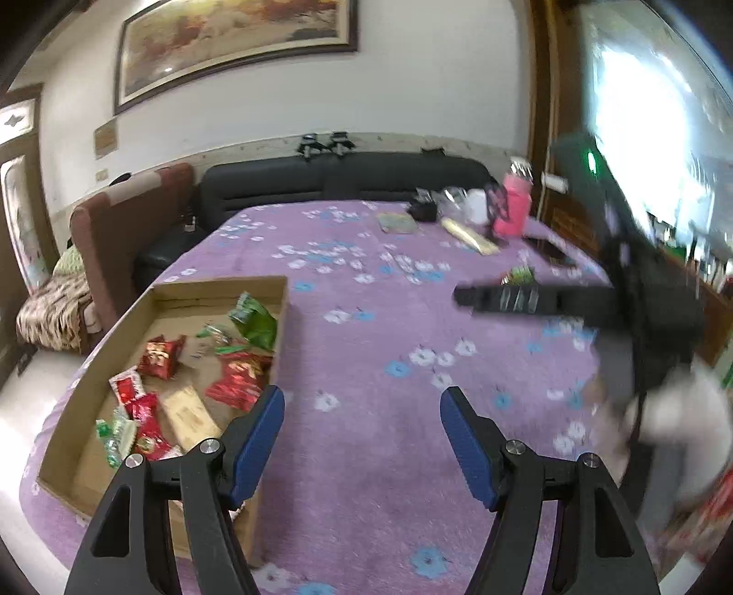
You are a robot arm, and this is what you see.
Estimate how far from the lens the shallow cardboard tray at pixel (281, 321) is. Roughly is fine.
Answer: 25 centimetres
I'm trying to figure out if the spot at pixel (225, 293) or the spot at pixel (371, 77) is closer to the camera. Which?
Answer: The spot at pixel (225, 293)
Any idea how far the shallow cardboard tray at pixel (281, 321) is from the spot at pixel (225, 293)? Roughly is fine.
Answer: 12 centimetres
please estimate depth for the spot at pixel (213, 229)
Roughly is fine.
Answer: 144 centimetres
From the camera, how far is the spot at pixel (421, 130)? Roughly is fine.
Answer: 147 centimetres
